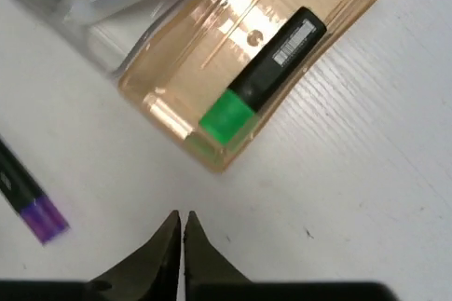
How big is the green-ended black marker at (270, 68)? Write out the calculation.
True size: about 10.2 cm
Opposite edges: (211, 135), (316, 17)
Apparent size = sqrt((316 - 211)^2 + (135 - 17)^2) = 158 px
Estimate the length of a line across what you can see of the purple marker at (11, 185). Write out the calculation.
True size: about 2.6 cm
Opposite edges: (2, 193), (28, 173)
Apparent size = sqrt((28 - 2)^2 + (193 - 173)^2) = 33 px
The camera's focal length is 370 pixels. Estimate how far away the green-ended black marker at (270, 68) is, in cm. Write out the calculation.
Distance from the camera = focal length * true size / apparent size = 370 * 10.2 / 158 = 23.9 cm
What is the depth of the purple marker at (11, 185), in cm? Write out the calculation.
Distance from the camera = focal length * true size / apparent size = 370 * 2.6 / 33 = 29.2 cm
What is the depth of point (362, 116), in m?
0.258
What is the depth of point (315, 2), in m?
0.245
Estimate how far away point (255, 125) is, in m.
0.260
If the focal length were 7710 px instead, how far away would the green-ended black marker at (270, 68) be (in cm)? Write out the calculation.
Distance from the camera = focal length * true size / apparent size = 7710 * 10.2 / 158 = 497.7 cm
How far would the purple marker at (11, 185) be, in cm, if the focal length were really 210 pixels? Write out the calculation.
Distance from the camera = focal length * true size / apparent size = 210 * 2.6 / 33 = 16.5 cm
